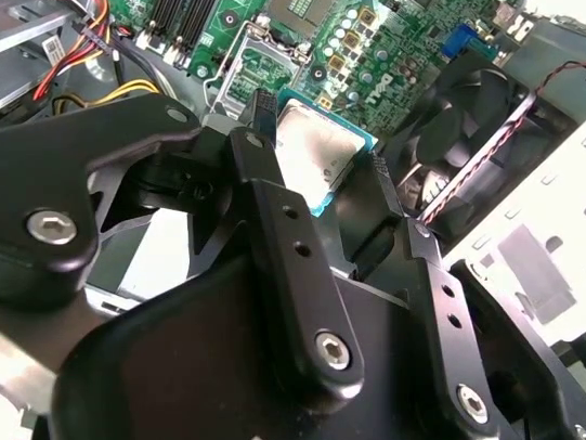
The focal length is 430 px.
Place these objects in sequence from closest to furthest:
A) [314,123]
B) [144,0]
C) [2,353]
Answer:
1. [2,353]
2. [314,123]
3. [144,0]

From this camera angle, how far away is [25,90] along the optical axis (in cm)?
28.4

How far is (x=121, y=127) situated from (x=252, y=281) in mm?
45

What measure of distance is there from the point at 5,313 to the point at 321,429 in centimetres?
5.0

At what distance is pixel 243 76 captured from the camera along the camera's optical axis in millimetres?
324

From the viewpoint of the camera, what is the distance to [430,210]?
0.219m

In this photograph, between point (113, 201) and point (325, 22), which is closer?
point (113, 201)

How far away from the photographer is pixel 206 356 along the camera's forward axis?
6.4 centimetres

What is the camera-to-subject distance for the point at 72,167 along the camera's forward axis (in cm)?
7.6

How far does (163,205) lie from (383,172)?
0.079m

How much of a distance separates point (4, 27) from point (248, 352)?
25.8 cm

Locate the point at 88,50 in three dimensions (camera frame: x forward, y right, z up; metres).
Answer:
(0.276, -0.134, 0.111)

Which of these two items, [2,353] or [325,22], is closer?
[2,353]

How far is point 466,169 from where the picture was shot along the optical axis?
0.208 metres

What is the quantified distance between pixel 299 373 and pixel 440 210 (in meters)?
0.185

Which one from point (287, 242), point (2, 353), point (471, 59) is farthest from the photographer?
point (471, 59)

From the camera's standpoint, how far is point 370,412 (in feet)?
0.233

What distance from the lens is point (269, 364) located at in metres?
0.069

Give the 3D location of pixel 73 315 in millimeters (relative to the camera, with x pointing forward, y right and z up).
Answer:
(67, -35, -15)

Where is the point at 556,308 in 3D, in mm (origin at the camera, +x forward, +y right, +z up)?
(297, 181, -61)

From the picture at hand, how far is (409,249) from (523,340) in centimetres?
3.6

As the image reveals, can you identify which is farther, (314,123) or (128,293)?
(128,293)

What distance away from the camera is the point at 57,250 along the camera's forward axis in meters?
0.062
